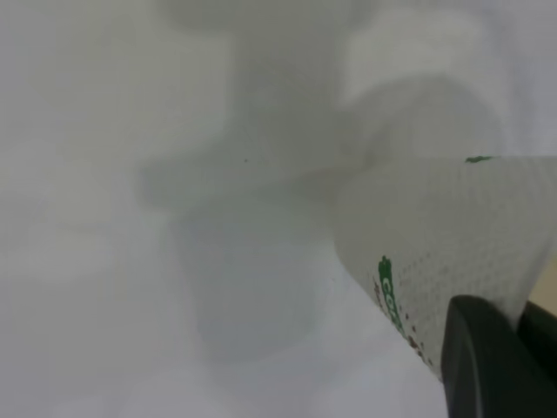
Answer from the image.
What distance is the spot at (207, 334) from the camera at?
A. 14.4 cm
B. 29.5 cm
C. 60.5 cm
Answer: B.
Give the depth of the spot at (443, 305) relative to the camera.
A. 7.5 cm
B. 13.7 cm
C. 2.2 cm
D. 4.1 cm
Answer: B.
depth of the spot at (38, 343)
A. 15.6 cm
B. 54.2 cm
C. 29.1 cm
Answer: C.
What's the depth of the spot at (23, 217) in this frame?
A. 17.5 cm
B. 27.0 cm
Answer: B.
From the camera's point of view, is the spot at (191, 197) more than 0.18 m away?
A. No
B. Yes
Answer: B.
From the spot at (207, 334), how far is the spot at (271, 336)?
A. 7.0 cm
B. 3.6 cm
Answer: B.
